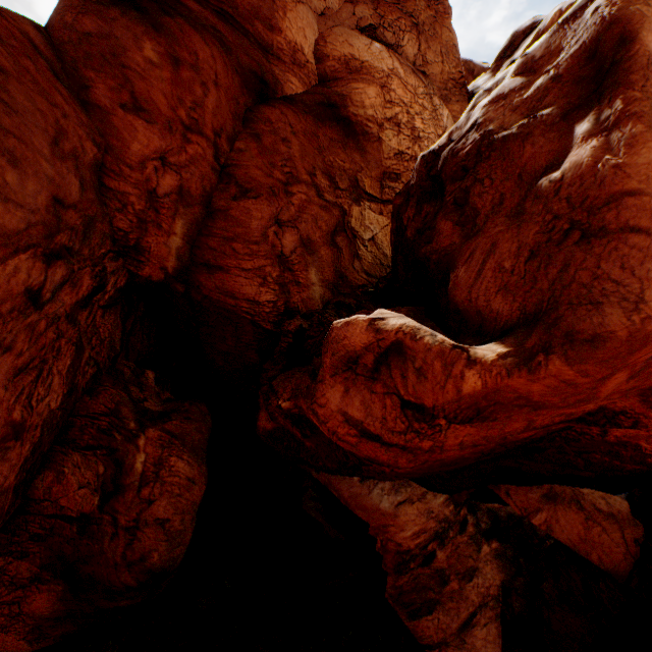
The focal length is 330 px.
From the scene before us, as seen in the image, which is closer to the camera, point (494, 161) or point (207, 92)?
point (494, 161)

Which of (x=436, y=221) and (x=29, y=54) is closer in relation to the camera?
(x=436, y=221)

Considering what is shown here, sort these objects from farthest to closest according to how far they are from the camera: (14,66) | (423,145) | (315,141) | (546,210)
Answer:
(423,145)
(315,141)
(14,66)
(546,210)

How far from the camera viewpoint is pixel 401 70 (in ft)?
50.3

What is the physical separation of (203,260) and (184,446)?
7660 mm

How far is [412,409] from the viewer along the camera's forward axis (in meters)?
6.10

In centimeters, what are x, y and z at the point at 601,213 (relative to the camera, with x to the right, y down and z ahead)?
(389, -159, 460)

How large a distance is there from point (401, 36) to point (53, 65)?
1793 cm

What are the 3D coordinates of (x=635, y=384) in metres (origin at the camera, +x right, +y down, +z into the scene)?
(4.95, 0.94, 5.21)

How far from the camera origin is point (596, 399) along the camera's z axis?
5324 mm

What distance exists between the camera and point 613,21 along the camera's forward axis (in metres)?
5.36

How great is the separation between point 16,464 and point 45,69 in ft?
39.6

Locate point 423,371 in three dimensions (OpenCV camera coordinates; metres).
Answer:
(1.70, 0.79, 5.70)

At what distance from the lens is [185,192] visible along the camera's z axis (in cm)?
1284

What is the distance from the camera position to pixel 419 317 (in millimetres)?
9914

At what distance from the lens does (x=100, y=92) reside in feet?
36.2

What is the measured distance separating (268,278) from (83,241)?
245 inches

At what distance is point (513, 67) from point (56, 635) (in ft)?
63.1

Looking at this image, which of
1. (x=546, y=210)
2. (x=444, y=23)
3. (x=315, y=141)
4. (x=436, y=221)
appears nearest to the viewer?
(x=546, y=210)

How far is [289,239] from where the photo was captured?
44.2 feet

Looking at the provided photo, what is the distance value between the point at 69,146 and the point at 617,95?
44.4 ft

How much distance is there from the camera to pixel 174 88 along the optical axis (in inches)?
453

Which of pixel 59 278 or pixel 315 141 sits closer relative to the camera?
pixel 59 278
